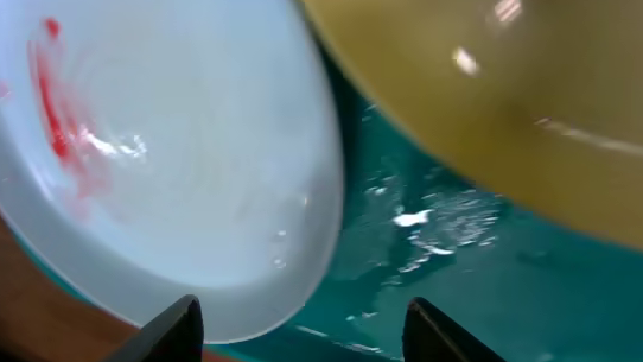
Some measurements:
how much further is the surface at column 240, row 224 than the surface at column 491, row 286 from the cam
about 2.2 cm

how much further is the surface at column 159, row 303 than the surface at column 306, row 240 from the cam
about 3.9 cm

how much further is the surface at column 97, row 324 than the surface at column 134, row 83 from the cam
about 9.5 cm

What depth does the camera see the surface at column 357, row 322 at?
about 15.6 cm

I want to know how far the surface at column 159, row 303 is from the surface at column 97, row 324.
about 9.4 cm

